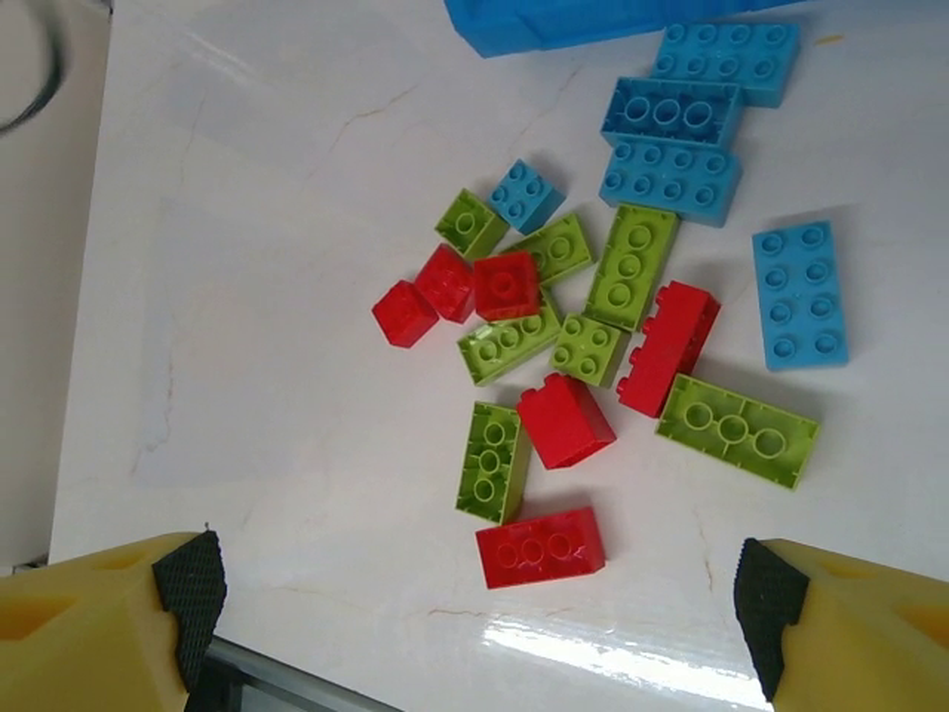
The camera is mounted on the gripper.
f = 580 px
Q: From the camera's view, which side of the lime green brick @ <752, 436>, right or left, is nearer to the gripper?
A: Left.
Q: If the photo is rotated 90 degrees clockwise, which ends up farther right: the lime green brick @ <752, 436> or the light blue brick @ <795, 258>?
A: The light blue brick.
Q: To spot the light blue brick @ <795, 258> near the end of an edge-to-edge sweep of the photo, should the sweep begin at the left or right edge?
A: Left.
